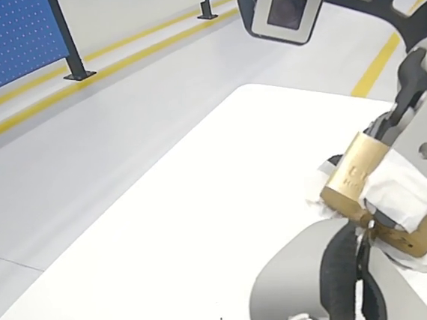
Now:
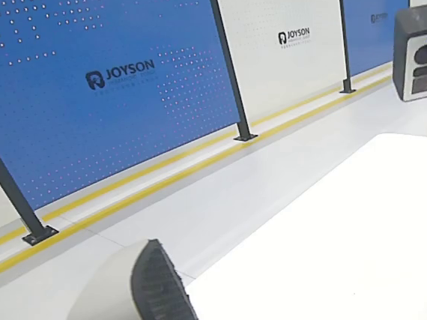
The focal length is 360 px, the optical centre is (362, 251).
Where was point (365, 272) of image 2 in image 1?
[234, 284]
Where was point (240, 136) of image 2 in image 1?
[71, 73]
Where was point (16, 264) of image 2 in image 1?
out of view
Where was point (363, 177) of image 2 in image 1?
[225, 146]
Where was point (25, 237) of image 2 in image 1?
out of view
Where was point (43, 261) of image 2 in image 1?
out of view
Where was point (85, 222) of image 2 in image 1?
out of view
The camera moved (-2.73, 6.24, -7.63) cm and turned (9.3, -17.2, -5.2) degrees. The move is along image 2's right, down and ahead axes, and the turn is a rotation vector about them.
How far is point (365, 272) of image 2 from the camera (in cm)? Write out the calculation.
In image 1: (234, 284)
Lens distortion: small
Without the rotation = (234, 284) rotated by (-9.3, 17.2, 5.2) degrees = (340, 334)
Disparity in y = 334 − 272 = 62 px
Pixels from centre = 334 − 251 = 83 px
Depth = (focal length × move down − pixels from centre × move ahead) / disparity = (360 × 6.24 − 83 × (-7.63)) / 62 = (2246.4 − (-633.29)) / 62 = 2879.69 / 62 = 46.4 cm
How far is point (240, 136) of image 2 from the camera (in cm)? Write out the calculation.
In image 1: (71, 73)
Lens distortion: too large to triangulate
Depth by eye ≈ 263.1 cm
